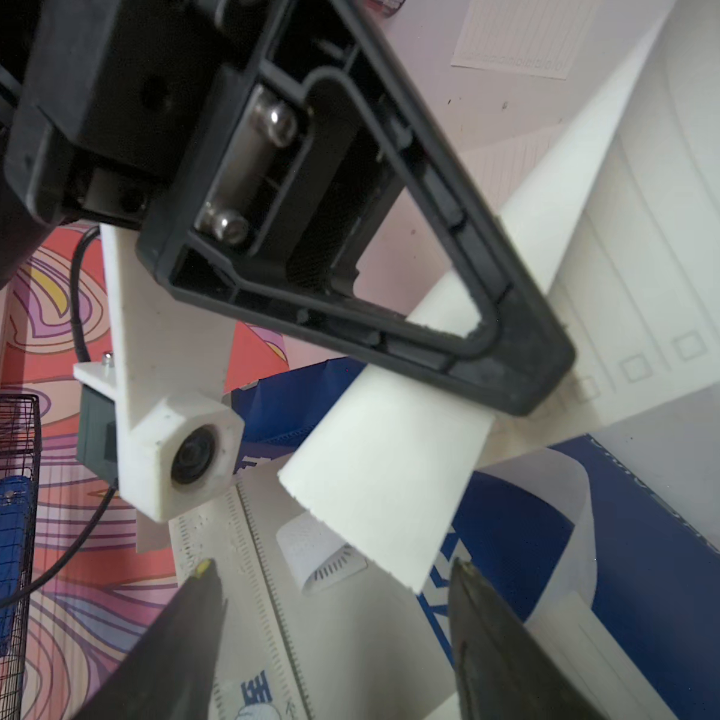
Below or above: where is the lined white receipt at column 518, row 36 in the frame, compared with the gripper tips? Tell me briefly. In the frame, the lined white receipt at column 518, row 36 is above the gripper tips.
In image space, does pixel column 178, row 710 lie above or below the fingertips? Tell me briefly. Pixel column 178, row 710 appears below the fingertips in the image.
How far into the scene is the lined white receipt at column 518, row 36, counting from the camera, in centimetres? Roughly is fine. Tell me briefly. Roughly 33 cm from the viewpoint.
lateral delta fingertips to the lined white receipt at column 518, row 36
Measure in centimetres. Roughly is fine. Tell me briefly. 15 cm right, roughly.
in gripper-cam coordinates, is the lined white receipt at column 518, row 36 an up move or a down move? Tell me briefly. Go up to aim at the lined white receipt at column 518, row 36.
